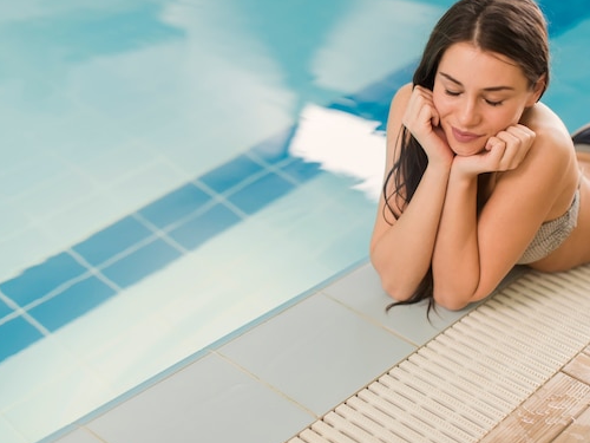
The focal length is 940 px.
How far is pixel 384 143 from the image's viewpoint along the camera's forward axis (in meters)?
4.75

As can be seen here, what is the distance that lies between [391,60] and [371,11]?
665 mm

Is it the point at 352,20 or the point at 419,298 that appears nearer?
the point at 419,298

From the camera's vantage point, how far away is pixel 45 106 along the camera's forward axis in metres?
4.92

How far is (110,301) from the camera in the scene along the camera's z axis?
367cm

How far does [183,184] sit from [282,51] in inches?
60.1

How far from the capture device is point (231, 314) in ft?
12.0

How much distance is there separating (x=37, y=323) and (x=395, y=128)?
1.55 metres

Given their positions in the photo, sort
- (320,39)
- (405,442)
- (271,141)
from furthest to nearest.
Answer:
(320,39) > (271,141) > (405,442)

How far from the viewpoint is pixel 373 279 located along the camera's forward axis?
321 cm

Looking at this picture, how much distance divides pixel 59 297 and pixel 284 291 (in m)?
0.88

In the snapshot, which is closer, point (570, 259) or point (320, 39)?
point (570, 259)

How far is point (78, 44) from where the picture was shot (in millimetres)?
5499

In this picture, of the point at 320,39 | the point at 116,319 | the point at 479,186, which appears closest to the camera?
the point at 479,186

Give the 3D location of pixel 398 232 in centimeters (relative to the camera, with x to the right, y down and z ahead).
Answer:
(32, 3, 292)

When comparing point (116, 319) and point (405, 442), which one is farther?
point (116, 319)

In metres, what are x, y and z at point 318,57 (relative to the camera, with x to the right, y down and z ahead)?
(0.13, -0.96, 5.51)

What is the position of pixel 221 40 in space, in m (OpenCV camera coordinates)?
(-0.44, -1.08, 5.64)

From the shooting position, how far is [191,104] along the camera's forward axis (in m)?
5.02

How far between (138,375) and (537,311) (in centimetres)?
141

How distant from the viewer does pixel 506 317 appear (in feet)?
9.94

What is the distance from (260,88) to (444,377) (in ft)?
9.08

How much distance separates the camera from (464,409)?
264 centimetres
